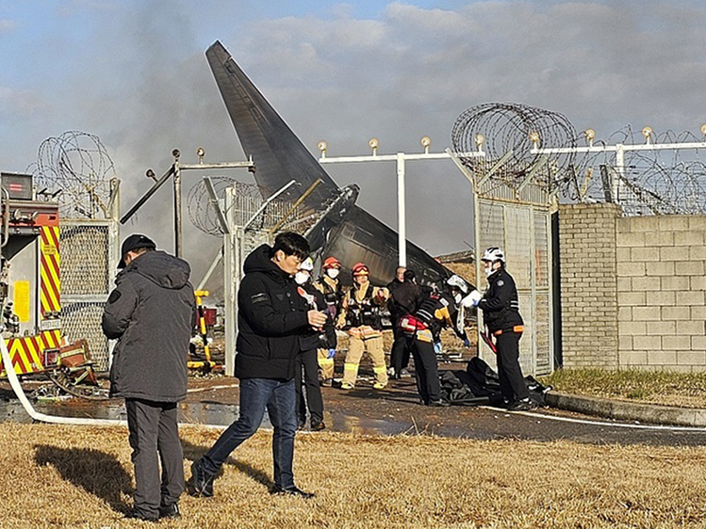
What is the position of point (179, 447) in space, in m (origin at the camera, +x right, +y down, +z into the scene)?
(-1.02, 1.08, 7.30)

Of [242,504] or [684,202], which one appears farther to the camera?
[684,202]

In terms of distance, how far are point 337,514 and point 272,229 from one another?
12.9 metres

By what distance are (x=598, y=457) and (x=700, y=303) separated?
7.50 m

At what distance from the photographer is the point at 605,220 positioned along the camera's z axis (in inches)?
659

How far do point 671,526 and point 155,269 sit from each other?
320 cm

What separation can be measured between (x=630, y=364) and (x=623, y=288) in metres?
1.02

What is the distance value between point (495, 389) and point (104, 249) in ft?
24.5

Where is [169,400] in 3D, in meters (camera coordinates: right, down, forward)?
(-1.05, 0.77, 7.06)

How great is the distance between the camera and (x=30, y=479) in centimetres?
828

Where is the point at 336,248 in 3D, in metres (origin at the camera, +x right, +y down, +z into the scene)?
(-0.39, -0.38, 30.49)

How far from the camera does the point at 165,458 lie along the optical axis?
7195 mm

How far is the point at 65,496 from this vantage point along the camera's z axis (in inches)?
305

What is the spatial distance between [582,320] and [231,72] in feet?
57.2

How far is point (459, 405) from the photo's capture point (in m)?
13.8

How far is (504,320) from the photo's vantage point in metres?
13.4

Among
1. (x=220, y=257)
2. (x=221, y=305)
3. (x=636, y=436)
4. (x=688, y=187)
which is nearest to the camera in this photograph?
(x=636, y=436)

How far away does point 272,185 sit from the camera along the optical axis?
3086 cm

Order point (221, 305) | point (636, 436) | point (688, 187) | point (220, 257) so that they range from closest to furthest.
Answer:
point (636, 436) → point (688, 187) → point (220, 257) → point (221, 305)

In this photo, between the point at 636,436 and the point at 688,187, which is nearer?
the point at 636,436

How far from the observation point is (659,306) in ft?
54.0

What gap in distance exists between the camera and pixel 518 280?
16.5m

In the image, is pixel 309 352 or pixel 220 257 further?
pixel 220 257
